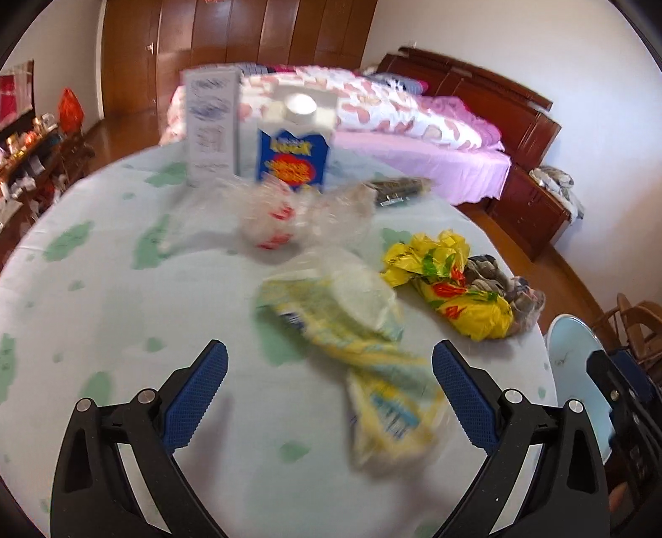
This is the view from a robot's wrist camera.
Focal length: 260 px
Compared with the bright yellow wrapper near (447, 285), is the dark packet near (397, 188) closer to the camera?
No
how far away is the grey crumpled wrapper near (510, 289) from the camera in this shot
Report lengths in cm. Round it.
Around 18 centimeters
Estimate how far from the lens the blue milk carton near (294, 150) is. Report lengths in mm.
Around 237 millimeters
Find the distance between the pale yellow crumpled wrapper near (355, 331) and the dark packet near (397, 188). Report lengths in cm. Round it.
Around 19 centimeters
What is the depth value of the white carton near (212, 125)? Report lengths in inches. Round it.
Around 8 inches
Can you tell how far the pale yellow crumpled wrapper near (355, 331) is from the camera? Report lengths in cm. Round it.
Around 14 centimeters
